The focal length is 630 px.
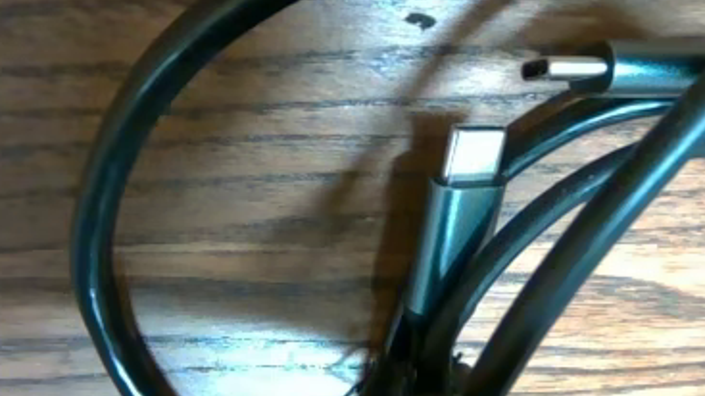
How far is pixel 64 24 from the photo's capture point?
0.077m

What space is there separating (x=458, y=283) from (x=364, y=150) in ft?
0.075

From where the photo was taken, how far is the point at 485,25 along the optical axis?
0.273ft

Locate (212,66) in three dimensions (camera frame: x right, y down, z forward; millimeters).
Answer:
(-17, -17, 81)

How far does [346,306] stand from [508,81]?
0.042m

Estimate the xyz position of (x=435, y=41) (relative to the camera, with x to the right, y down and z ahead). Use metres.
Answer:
(0.011, -0.021, 0.083)

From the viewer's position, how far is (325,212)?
3.62 inches

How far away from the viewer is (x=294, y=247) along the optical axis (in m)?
0.094

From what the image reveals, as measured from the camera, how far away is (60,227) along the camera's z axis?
0.288 feet

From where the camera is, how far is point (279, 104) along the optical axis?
0.277 ft

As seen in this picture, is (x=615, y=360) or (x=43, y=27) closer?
(x=43, y=27)

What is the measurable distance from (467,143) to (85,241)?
5.2 cm

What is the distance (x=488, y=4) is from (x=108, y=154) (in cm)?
5.3

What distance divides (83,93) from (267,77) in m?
0.022

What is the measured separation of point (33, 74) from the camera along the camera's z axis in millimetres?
79

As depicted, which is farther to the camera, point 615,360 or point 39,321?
point 615,360

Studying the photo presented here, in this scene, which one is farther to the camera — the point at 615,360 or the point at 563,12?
the point at 615,360

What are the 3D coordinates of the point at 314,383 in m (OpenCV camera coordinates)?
(-0.006, 0.030, 0.105)

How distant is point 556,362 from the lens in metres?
0.111

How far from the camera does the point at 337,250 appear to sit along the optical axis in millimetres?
95

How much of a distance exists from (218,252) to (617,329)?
0.072 m
